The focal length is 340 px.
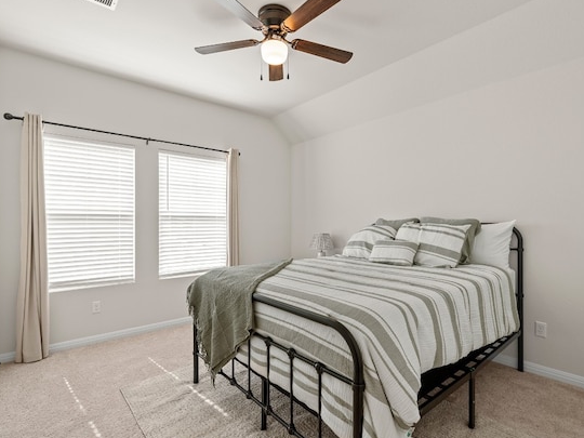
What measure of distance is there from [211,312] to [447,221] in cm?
221

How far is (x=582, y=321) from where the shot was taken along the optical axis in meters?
2.54

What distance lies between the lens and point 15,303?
303cm

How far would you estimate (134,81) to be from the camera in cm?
369

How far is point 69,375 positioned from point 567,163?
4224 mm

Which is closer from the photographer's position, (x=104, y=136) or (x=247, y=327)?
(x=247, y=327)

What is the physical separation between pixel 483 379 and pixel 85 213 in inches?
152

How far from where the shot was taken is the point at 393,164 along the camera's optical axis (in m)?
3.86

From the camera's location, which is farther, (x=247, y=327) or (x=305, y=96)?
(x=305, y=96)

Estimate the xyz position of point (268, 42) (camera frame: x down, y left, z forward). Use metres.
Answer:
(-1.19, 0.16, 2.29)

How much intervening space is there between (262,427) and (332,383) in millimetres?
743

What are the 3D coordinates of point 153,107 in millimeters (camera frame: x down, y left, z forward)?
(-1259, 1569, 3852)

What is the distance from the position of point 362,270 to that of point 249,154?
277 cm

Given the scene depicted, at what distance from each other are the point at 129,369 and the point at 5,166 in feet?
6.79

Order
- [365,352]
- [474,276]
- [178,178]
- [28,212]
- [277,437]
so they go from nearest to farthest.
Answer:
[365,352]
[277,437]
[474,276]
[28,212]
[178,178]

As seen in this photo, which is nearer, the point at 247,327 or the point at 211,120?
the point at 247,327

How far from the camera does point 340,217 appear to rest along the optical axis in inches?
177

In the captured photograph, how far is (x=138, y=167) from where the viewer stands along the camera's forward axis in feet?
12.3

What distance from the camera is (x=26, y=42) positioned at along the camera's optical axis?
9.61 ft

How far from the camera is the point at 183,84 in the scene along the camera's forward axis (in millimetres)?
3763

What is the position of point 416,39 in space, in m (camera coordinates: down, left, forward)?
(-1.49, -1.04, 2.81)

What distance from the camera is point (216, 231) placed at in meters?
4.42

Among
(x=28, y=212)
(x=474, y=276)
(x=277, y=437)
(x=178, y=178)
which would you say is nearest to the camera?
(x=277, y=437)
